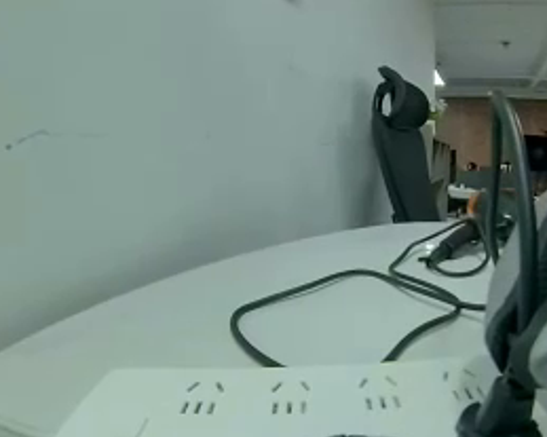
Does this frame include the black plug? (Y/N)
Y
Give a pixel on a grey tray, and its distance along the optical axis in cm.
can't see any grey tray
